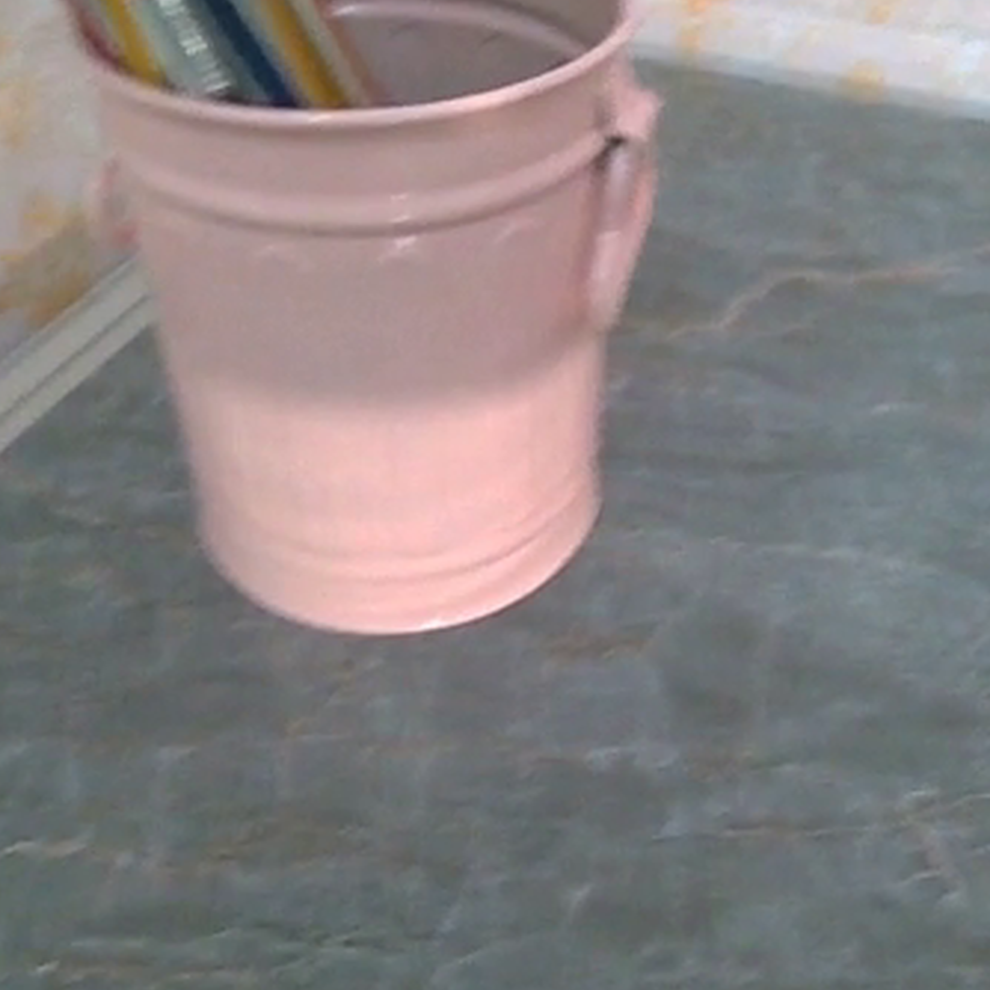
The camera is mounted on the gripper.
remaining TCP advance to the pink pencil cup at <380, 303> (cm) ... 11.0
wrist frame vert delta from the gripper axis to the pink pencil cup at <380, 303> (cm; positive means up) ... 1.2
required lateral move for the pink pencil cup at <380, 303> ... left
